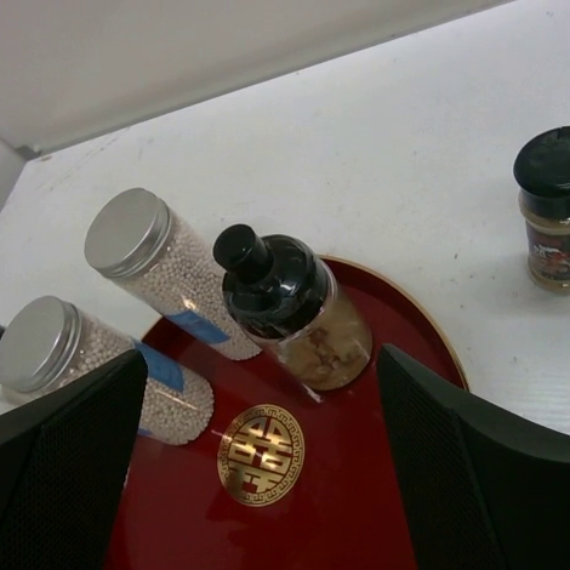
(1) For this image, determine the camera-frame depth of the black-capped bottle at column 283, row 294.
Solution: It's about 10.0 in away.
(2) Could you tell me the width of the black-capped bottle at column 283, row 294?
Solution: Just about 2.3 in.
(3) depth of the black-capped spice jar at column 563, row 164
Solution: 8.7 in, roughly.
